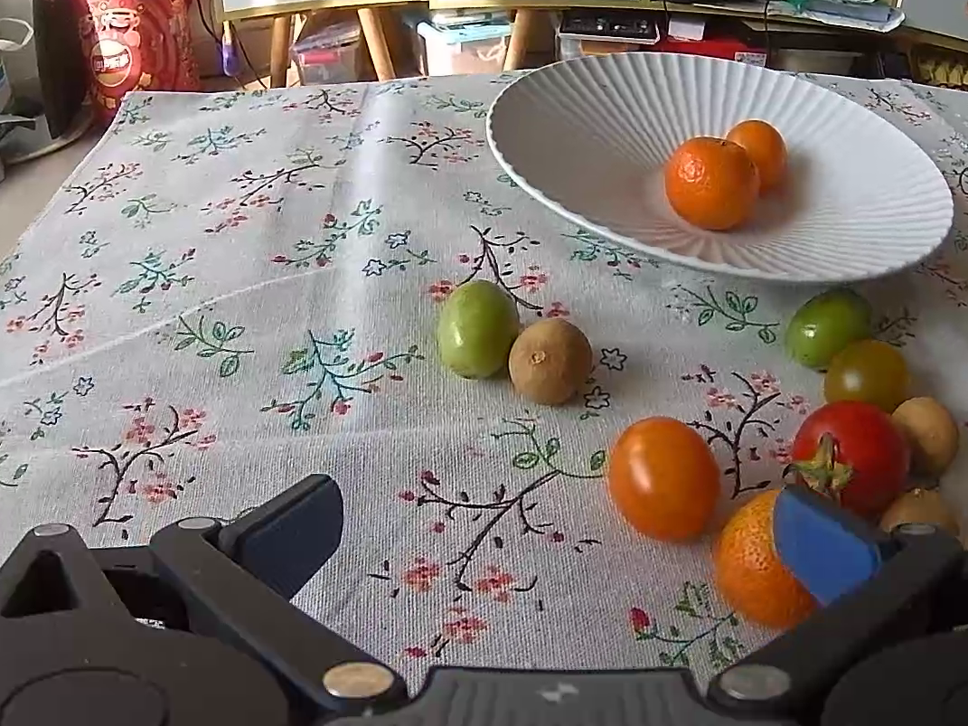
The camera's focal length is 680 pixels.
Question: Give me the depth of the orange tomato located at (x=662, y=478). Report lengths in m.
Answer: Its depth is about 0.171 m.

Question: Give me the depth of the red tomato located at (x=850, y=454). Report lengths in m.
Answer: Its depth is about 0.172 m.

Question: Give me the depth of the red drum. Report lengths in m.
Answer: Its depth is about 0.993 m.

Question: Give me the depth of the mandarin. Report lengths in m.
Answer: Its depth is about 0.150 m.

Question: Give me the depth of the cloth-covered table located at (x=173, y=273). Report lengths in m.
Answer: Its depth is about 0.253 m.

Question: Give me the depth of the brown kiwi. Report lengths in m.
Answer: Its depth is about 0.207 m.

Question: Estimate the orange tomato located at (x=662, y=478)'s real width, not how big it looks in the image. Report lengths in m.
Answer: I'd put it at 0.032 m.

